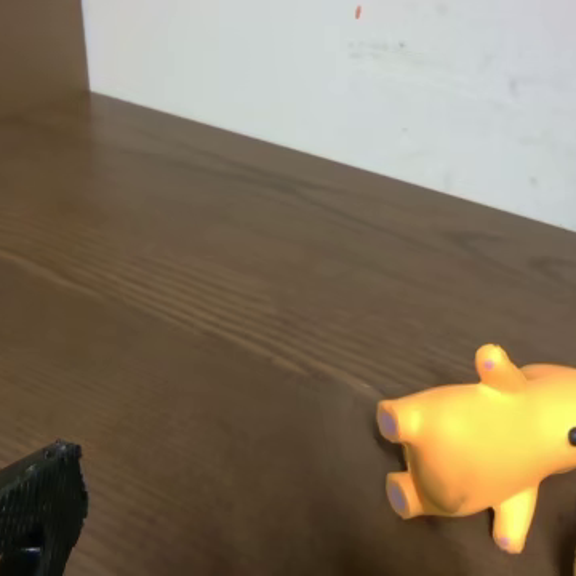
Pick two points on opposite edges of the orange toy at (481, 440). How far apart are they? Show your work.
Real size ≈ 10.5 cm
Edge pixels: (377, 407), (572, 470)
Size in pixels = √((572 − 377)² + (470 − 407)²) = 205 px
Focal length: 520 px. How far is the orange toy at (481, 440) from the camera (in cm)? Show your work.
Depth = focal length × real size / size in pixels = 520 × 10.5 / 205 = 26.6 cm
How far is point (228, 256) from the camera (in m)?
0.439
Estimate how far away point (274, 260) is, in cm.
44.5
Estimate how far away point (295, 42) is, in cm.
58.0
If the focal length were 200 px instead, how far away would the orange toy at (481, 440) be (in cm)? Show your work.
Depth = focal length × real size / size in pixels = 200 × 10.5 / 205 = 10.2 cm
